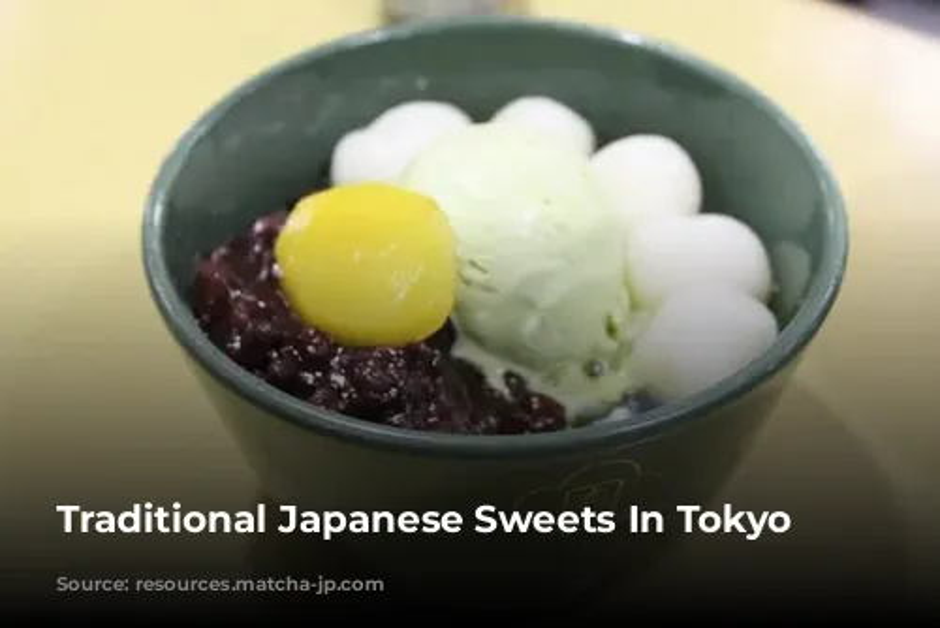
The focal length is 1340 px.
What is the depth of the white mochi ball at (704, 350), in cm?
23.3
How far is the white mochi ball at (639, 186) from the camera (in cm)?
26.4
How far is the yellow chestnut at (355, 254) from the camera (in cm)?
22.8
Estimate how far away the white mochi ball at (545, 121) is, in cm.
27.5
